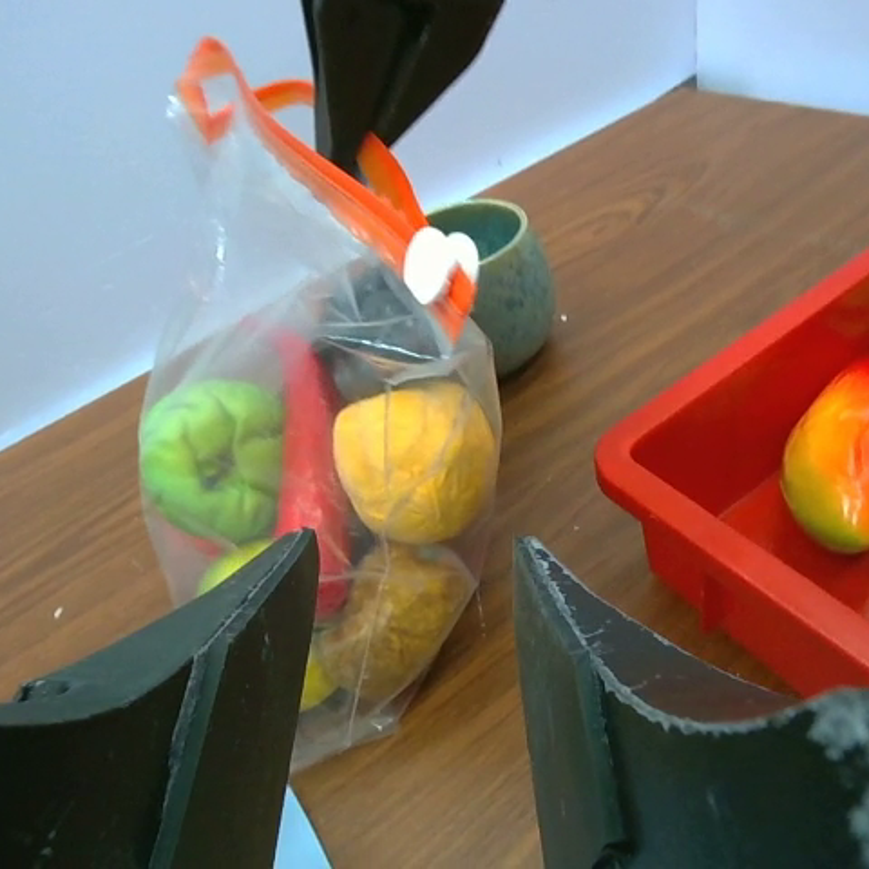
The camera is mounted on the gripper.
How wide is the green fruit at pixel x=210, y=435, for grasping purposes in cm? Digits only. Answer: 5.6
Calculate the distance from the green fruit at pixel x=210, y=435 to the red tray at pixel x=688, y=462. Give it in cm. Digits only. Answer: 19.3
